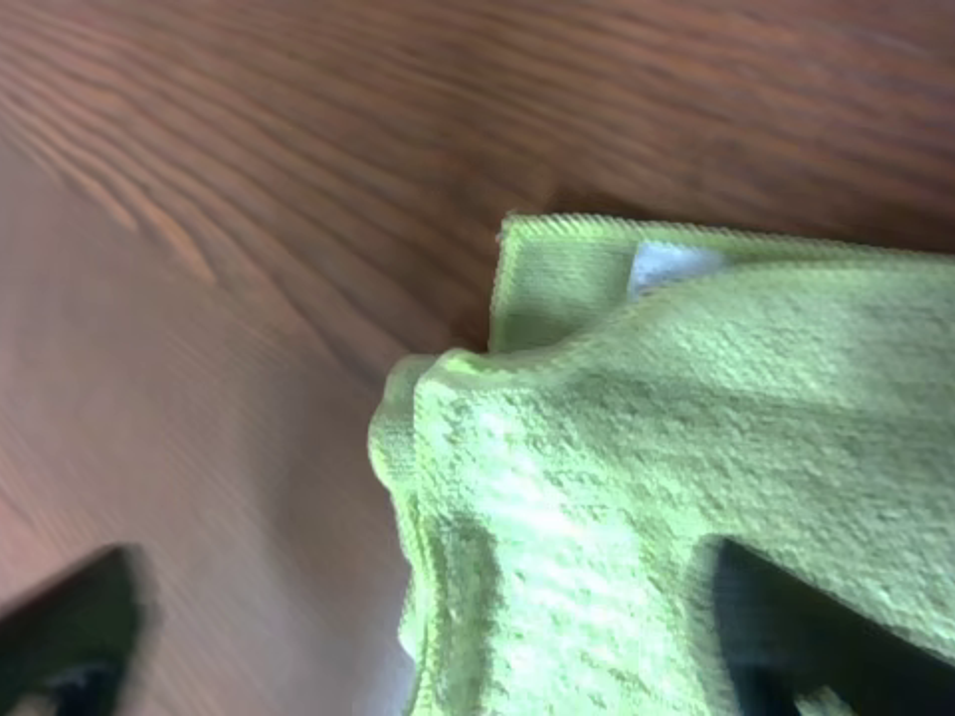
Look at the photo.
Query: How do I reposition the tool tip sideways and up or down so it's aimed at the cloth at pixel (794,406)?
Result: It needs 7.4 cm right and 1.1 cm up.
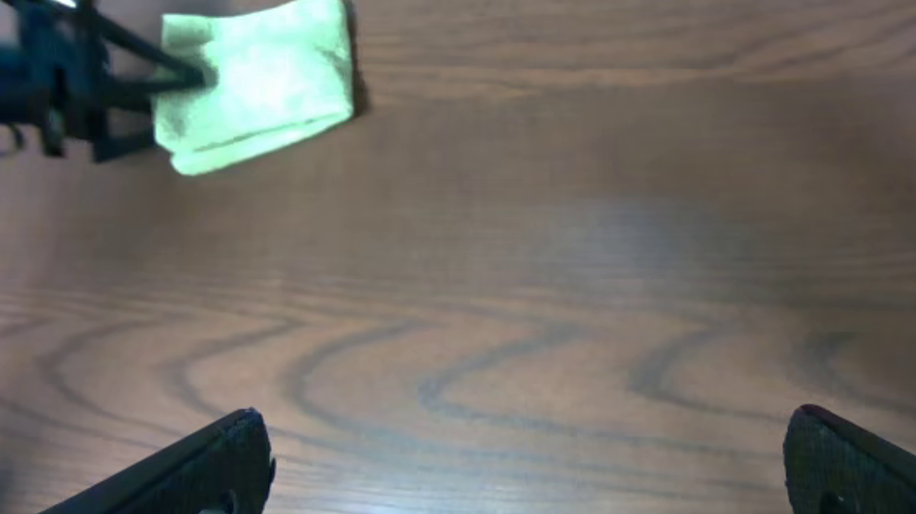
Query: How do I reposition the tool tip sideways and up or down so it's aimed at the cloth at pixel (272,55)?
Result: It needs 19.5 cm left and 4.3 cm up.
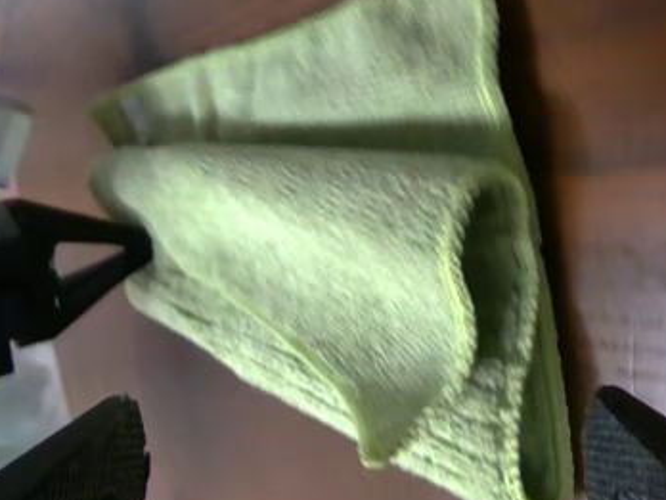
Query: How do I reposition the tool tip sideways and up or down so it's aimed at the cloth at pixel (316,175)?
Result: It needs 0.9 cm left and 1.3 cm up.
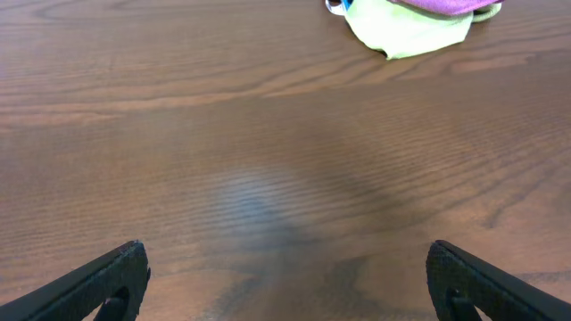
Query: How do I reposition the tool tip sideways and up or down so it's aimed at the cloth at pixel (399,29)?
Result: It needs 14.5 cm right and 6.9 cm up.
